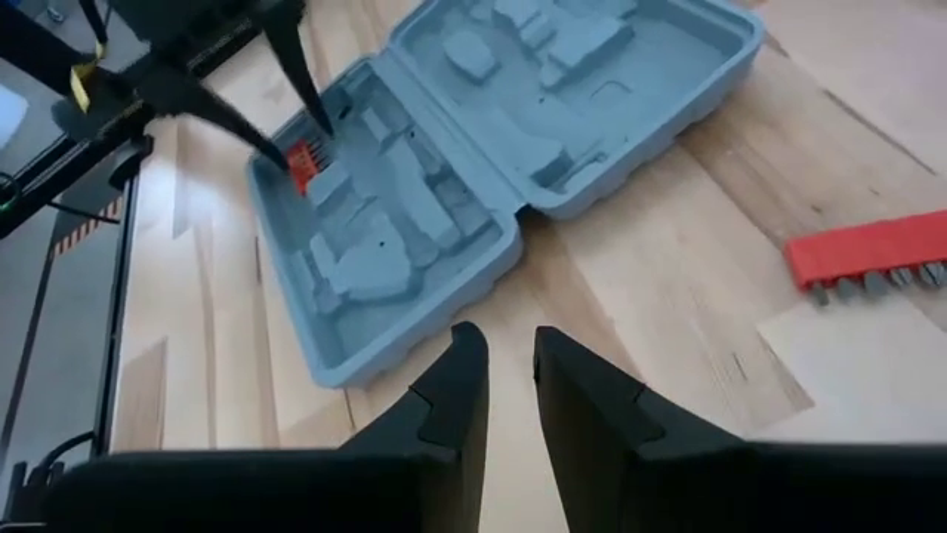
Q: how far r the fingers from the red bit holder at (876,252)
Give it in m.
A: 0.140
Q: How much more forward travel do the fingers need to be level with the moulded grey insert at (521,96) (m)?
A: 0.191
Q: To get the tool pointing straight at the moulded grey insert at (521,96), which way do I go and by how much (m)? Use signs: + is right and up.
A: [+0.018, +0.051]
